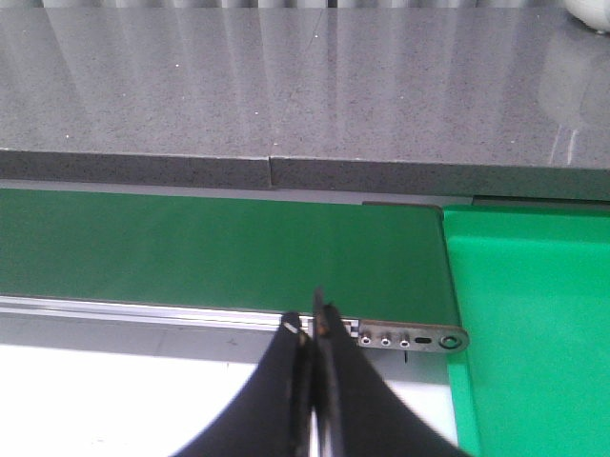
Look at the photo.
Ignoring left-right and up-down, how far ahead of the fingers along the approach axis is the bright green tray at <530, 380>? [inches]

roughly 8.7 in

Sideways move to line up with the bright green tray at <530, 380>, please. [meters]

right: 0.184 m

